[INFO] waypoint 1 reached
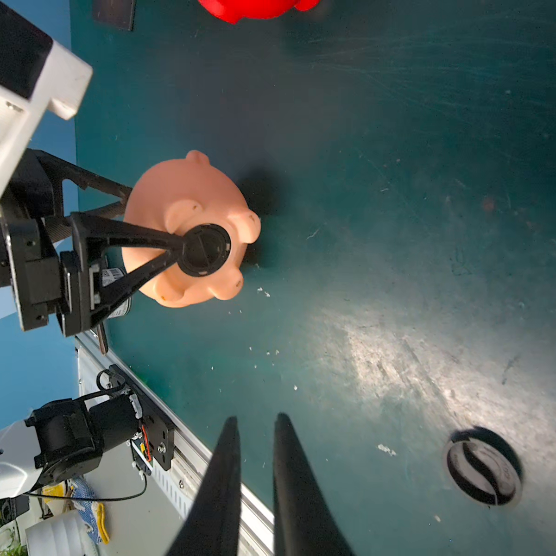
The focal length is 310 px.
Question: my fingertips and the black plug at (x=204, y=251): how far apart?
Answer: 149 mm.

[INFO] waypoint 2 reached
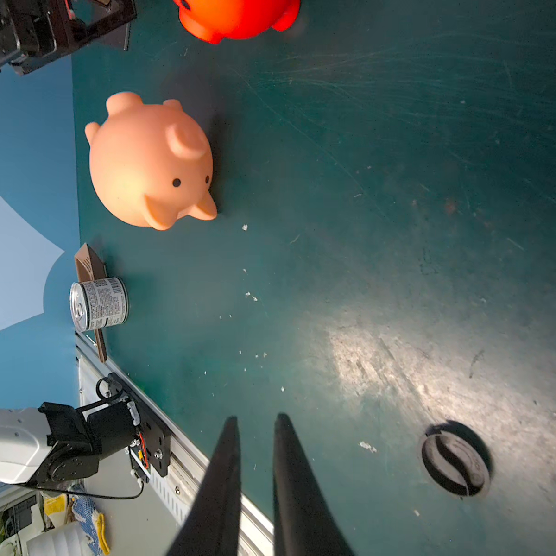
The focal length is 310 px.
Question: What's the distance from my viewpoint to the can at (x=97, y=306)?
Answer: 466 mm.

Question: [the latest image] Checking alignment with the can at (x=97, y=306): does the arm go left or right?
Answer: Left.

